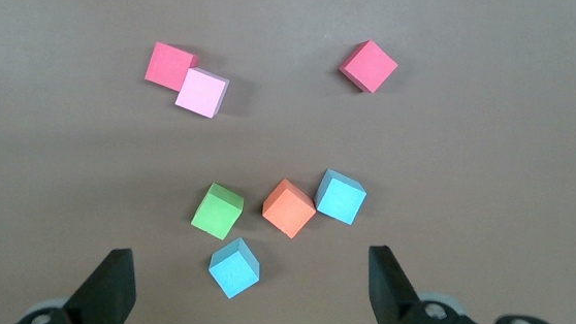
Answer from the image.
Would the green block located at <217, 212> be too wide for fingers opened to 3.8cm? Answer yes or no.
yes
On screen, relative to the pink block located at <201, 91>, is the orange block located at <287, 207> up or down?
down
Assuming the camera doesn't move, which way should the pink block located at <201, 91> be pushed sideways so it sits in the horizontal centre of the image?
right
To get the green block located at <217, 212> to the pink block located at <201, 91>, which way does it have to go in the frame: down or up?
up
